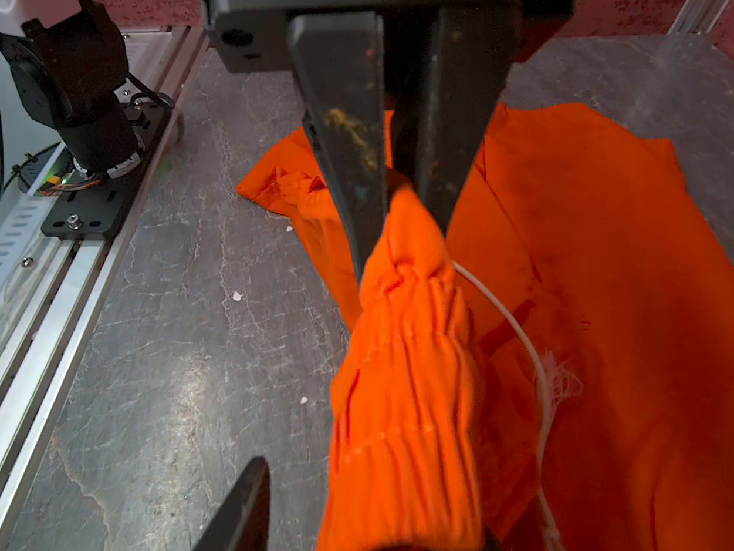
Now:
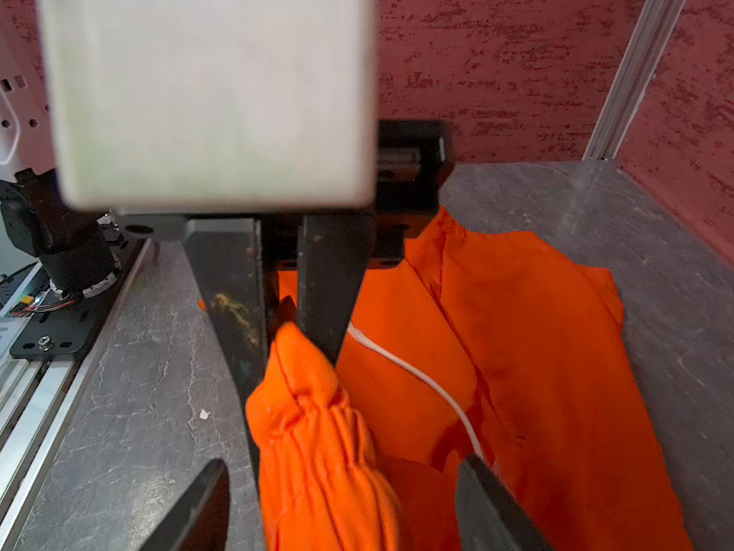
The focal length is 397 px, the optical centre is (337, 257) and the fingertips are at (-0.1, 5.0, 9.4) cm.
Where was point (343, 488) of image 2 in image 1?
[426, 350]
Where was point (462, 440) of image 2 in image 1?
[509, 330]
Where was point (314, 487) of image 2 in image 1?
[399, 343]
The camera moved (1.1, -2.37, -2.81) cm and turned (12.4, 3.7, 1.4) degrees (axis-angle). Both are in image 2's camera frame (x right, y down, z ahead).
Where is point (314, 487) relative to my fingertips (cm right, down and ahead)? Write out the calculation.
In image 1: (399, 343)
Lens distortion: small, but non-square pixels can throw off triangulation
Depth by eye ≈ 8.9 cm
Right of the camera ≈ -0.5 cm
Down from the camera ≈ 4.8 cm
From the fingertips = (right, down, depth) - fingertips = (-0.5, 4.8, 8.9) - (-0.1, 5.0, 9.4) = (-0.4, -0.2, -0.5) cm
Between the fingers? yes
